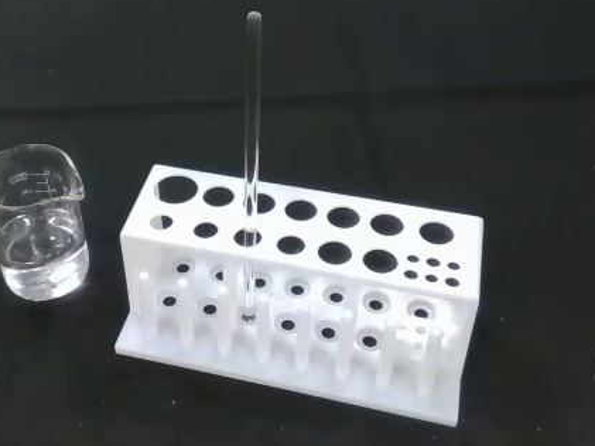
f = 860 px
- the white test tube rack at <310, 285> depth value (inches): 21.5
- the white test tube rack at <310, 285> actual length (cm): 22.7
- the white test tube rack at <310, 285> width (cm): 13.2
